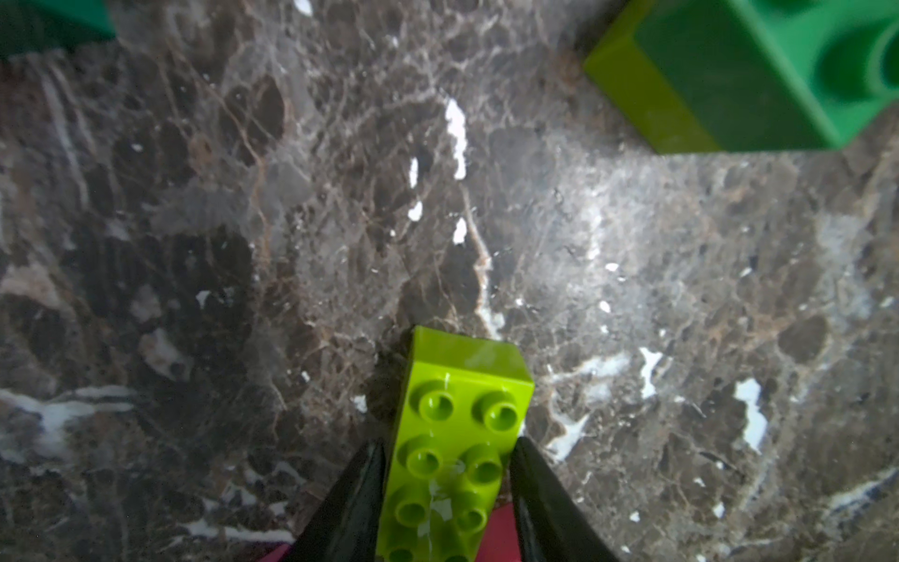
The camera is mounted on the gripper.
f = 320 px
<question>Does the pink brick at pixel column 497, row 530 appear on the right-hand side relative to the gripper?</question>
<answer>yes</answer>
<question>Estimate the sideways and vertical offset of the lime green lego brick at pixel column 457, row 439 from the gripper's line of sight. No need to be exact.</question>
<answer>4 millimeters to the right / 14 millimeters up</answer>
<question>Report the pink brick at pixel column 497, row 530's offset above or below the gripper's aim line in the end effector's frame. No need to be exact.</question>
<answer>37 millimeters down</answer>
